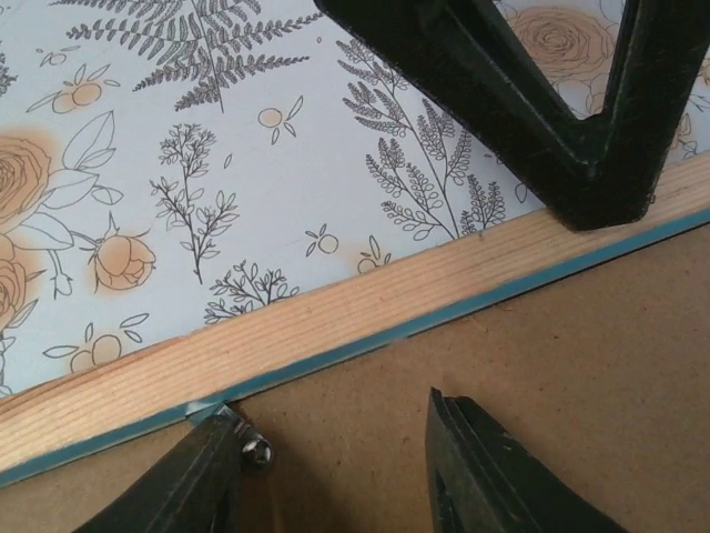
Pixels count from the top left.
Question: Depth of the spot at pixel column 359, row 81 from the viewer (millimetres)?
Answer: approximately 163 millimetres

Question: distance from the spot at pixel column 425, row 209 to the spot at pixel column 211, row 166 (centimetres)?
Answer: approximately 6.7 centimetres

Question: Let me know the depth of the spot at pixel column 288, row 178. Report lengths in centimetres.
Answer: approximately 14.3 centimetres

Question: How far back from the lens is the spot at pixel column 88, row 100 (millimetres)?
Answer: approximately 158 millimetres

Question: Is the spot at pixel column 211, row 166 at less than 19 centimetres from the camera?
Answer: yes

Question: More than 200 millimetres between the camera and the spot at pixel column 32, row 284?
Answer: no

